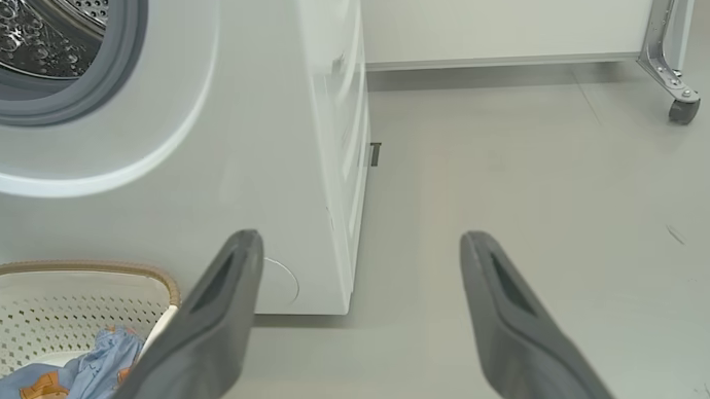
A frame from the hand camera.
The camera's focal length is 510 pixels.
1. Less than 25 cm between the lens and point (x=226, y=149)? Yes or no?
no
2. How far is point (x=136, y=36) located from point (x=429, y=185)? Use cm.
52
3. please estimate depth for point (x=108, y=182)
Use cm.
50
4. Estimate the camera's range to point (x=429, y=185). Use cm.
84
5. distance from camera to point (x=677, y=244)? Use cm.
68
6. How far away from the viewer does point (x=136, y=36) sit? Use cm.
43
